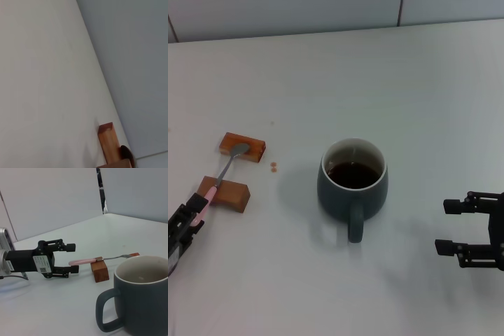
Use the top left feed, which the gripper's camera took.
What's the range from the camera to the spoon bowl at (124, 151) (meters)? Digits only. 0.296
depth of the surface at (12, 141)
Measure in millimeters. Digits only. 121
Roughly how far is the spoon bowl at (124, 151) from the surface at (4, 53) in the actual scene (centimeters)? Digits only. 19.3
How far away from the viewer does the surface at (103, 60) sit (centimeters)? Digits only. 55.4
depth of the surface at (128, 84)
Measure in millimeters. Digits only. 577
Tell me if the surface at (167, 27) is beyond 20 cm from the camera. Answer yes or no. yes
